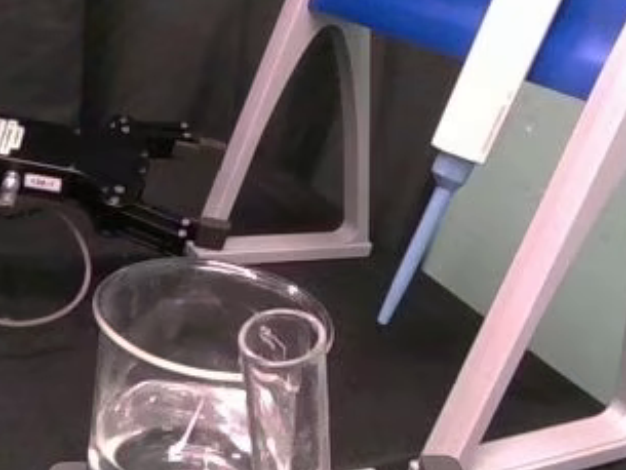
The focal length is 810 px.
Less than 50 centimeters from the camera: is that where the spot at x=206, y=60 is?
no
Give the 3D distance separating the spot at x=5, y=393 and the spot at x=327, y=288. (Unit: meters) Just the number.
0.283
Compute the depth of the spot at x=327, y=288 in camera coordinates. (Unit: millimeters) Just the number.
643
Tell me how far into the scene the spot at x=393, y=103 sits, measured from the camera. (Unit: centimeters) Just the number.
104.3
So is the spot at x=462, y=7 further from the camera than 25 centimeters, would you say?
yes
